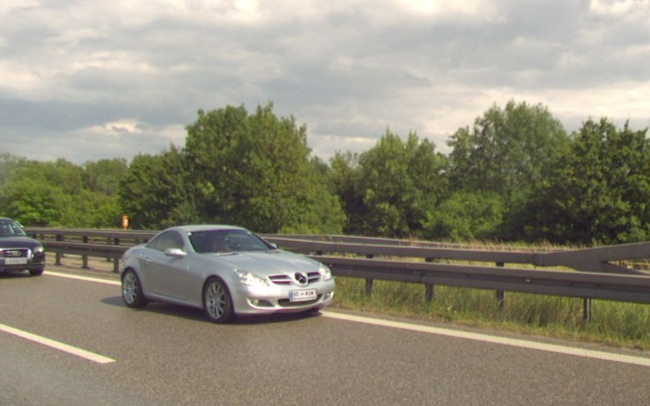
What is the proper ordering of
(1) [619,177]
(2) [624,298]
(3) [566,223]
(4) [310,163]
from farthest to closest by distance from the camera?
(4) [310,163] > (3) [566,223] > (1) [619,177] > (2) [624,298]

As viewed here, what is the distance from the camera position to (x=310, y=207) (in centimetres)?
6425

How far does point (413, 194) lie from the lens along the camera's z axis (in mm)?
47200

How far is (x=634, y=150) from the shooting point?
3410 cm

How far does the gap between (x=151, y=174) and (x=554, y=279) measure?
6423 cm

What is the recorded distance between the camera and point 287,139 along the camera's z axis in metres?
59.6

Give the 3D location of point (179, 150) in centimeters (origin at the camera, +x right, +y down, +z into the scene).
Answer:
(-1301, -464, 6867)

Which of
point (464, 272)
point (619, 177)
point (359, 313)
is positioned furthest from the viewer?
point (619, 177)

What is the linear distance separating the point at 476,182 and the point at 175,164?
1224 inches

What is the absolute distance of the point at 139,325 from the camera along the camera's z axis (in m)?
10.3

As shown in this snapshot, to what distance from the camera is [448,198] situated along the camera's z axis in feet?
157

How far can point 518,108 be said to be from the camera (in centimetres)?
4640

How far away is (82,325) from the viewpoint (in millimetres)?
10442

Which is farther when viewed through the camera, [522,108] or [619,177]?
[522,108]

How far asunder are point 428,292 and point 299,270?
1.93 m

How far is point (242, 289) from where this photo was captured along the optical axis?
10106 mm

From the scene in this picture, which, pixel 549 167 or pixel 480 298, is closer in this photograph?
pixel 480 298

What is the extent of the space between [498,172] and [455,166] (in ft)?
32.9

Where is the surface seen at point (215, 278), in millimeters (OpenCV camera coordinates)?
(-1442, 974, 10087)

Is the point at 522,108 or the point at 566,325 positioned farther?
the point at 522,108

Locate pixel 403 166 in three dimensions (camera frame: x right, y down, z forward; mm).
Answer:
(5096, -2287, 47506)

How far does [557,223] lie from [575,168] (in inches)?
163

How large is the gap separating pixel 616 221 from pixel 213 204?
123 feet
